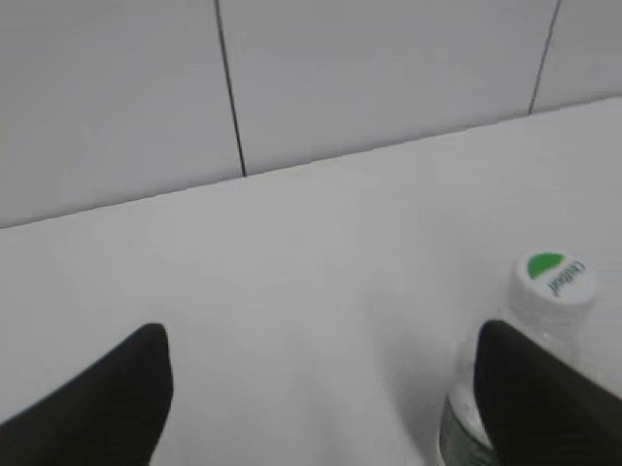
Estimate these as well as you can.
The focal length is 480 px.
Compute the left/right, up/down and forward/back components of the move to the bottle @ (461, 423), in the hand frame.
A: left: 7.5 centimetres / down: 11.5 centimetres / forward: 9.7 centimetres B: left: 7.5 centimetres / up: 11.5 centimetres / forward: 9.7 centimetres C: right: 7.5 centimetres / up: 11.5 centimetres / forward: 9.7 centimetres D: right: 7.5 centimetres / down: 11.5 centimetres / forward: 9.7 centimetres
D
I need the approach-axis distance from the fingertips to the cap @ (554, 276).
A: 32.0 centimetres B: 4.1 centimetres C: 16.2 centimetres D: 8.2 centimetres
D
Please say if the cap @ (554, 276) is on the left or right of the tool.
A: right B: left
A
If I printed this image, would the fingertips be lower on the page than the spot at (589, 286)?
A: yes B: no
A
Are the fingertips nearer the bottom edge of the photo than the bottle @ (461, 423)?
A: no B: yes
A
